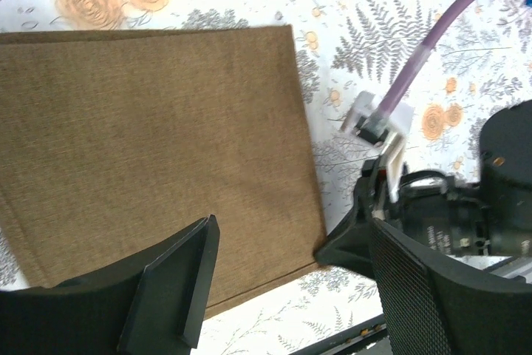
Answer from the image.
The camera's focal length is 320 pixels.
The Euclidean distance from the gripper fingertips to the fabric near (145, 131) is 16cm.
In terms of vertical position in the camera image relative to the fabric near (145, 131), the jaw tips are further down.
